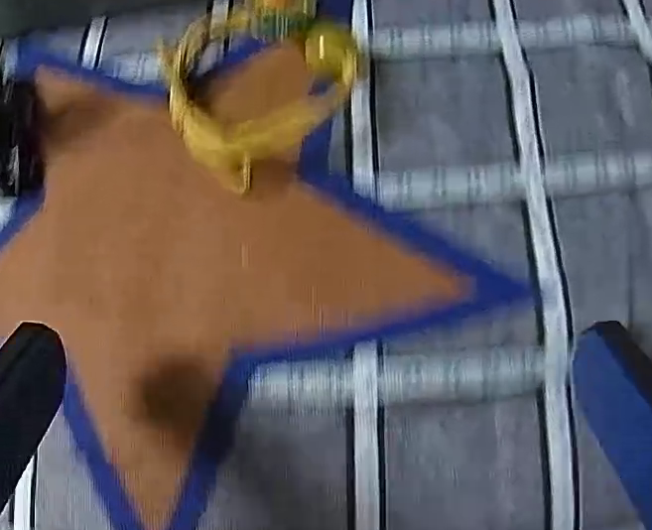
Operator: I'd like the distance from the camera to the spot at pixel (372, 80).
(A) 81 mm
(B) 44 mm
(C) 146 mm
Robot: (C) 146 mm
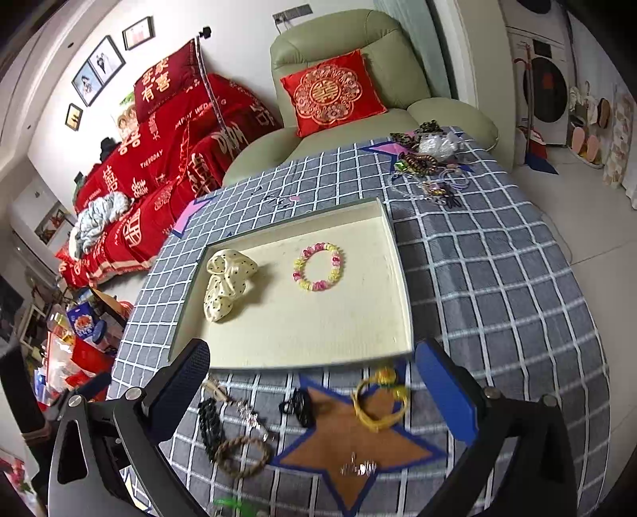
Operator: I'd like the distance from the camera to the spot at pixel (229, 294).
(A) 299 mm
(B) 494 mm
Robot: (A) 299 mm
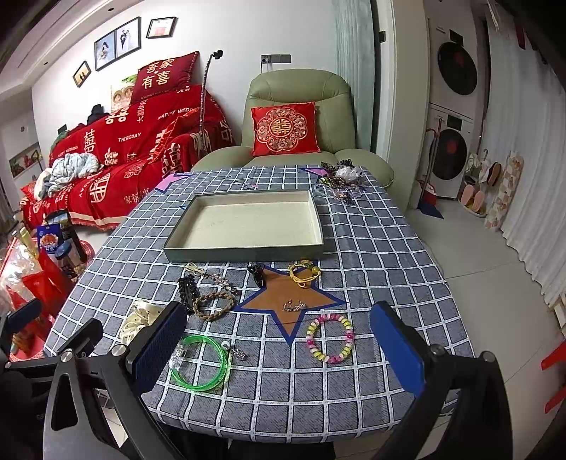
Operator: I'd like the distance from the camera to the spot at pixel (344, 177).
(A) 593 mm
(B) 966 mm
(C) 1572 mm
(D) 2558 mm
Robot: (A) 593 mm
